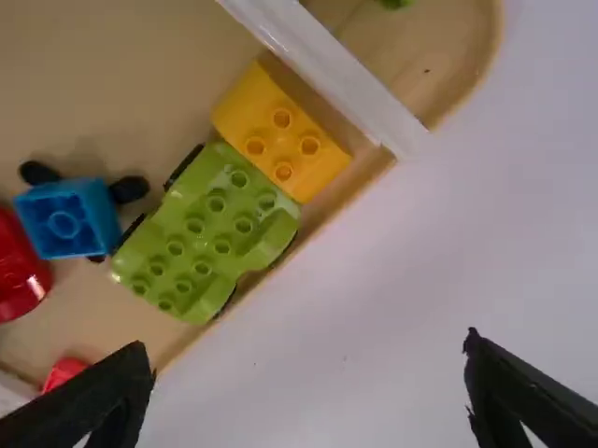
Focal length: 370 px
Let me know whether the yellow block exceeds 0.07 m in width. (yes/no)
No.
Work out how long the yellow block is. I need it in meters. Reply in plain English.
It's 0.061 m long.
